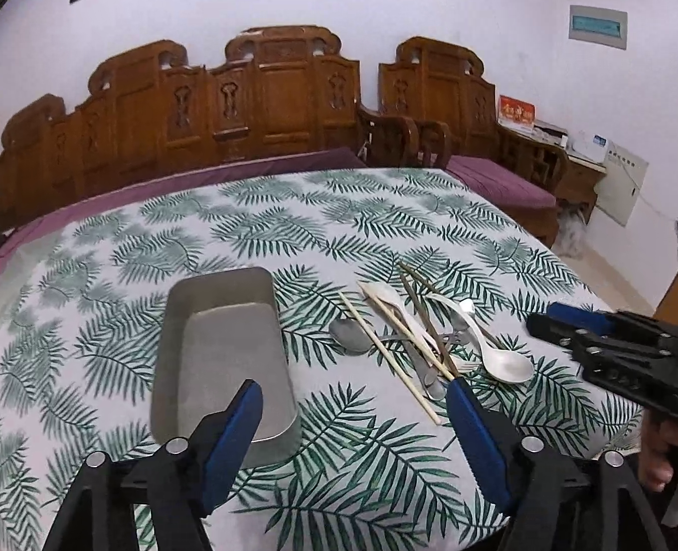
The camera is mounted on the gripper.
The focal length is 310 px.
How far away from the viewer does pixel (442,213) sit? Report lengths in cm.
~60.5 cm
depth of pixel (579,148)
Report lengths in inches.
~53.1 in
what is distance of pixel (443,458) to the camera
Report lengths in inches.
~8.7 in
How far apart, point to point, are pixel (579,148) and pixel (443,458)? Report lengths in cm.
~202.2 cm
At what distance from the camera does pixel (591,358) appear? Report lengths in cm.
~12.5 cm
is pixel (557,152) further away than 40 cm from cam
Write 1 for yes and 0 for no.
1
